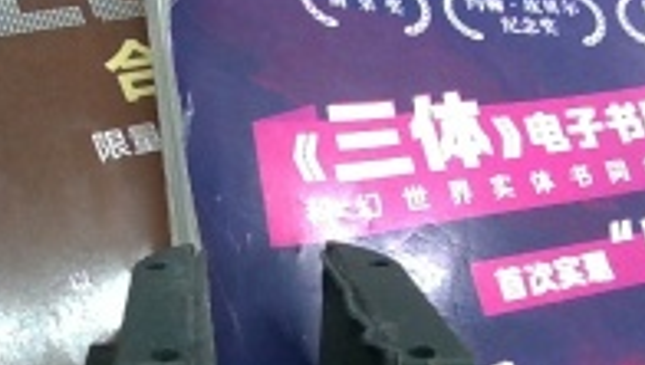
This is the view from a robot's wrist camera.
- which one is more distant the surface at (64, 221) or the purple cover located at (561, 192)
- The purple cover located at (561, 192).
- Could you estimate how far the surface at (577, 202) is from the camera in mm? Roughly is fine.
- 140 mm.
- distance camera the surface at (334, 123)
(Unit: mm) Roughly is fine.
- 122 mm.
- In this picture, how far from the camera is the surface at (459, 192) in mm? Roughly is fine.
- 128 mm.
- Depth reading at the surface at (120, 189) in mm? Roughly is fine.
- 120 mm.
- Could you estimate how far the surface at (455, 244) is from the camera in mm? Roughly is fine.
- 121 mm.
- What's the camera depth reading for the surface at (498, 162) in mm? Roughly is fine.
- 136 mm.
